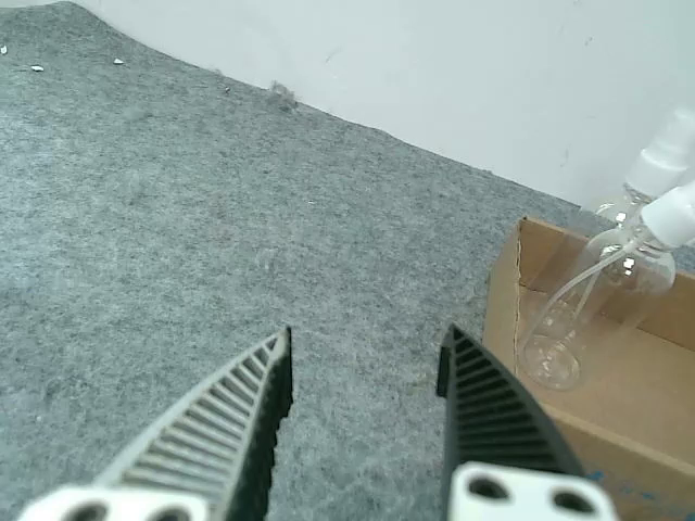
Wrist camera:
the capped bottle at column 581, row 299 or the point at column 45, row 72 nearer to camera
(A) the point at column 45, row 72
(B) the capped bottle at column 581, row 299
B
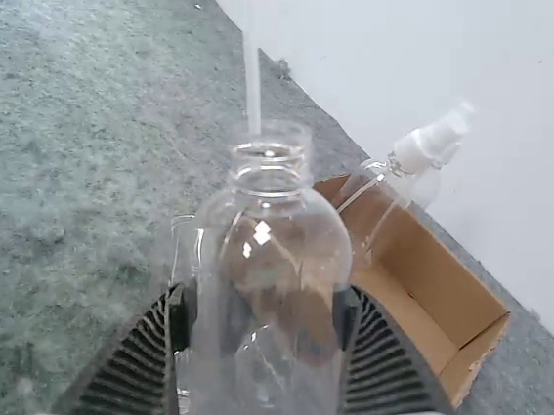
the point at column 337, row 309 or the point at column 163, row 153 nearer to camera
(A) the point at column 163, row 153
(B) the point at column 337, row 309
B
